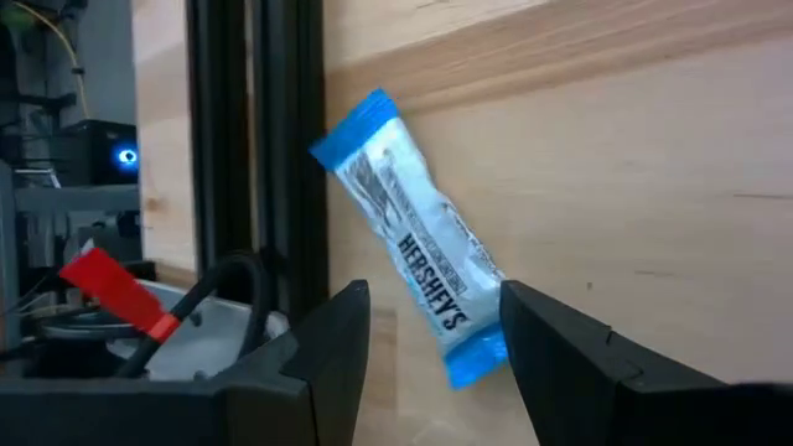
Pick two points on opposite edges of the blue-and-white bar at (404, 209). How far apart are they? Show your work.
Actual size ≈ 10.1 cm
Opposite edges: (347, 115), (499, 365)
Apparent size = sqrt((499 - 347)^2 + (365 - 115)^2) = 293 px
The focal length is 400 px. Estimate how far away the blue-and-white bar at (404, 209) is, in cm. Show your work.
Depth = focal length * actual size / apparent size = 400 * 10.1 / 293 = 13.8 cm
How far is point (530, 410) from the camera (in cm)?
8.8
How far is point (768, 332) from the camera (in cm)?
8.6
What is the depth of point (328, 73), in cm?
16.1
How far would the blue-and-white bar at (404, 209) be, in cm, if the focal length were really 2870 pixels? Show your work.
Depth = focal length * actual size / apparent size = 2870 * 10.1 / 293 = 98.9 cm
